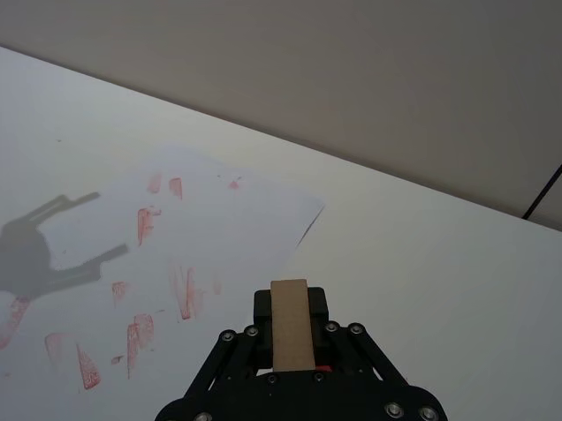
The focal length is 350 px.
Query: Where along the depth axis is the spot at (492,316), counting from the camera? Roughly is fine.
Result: ~26 cm
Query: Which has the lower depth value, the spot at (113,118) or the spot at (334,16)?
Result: The spot at (334,16)
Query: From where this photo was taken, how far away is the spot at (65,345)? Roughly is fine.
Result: ~25 cm
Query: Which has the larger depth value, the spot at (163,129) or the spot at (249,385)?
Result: The spot at (163,129)
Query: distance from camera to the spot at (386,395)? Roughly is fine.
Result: ~10 cm
